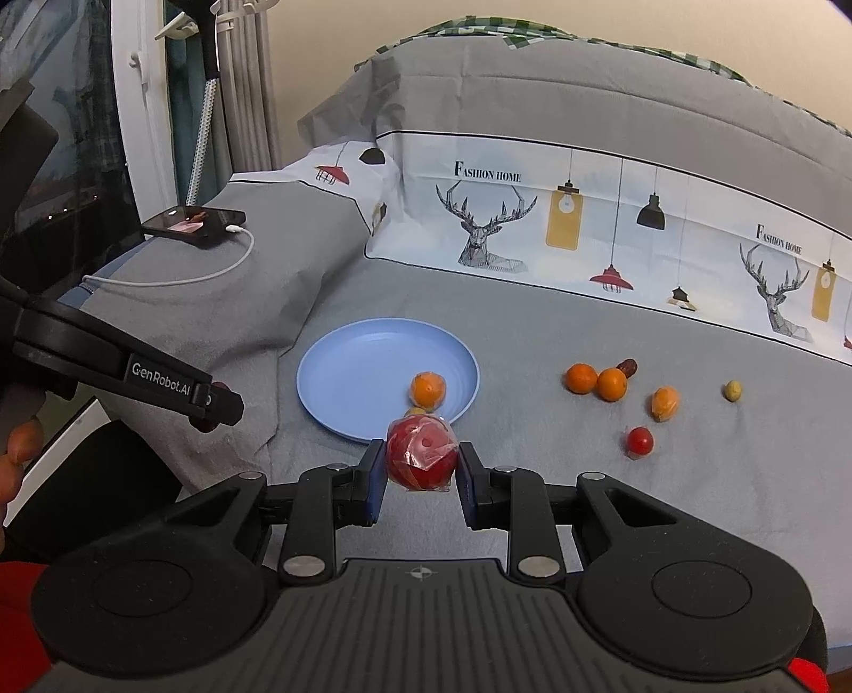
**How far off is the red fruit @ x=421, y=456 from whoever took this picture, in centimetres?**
The camera is 12.6cm from the red fruit @ x=421, y=456.

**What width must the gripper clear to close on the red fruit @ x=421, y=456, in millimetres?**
Roughly 23mm.

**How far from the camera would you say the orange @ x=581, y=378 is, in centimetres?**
Maybe 42.1cm.

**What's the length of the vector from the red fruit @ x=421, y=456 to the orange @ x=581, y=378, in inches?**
That's roughly 13.5in.

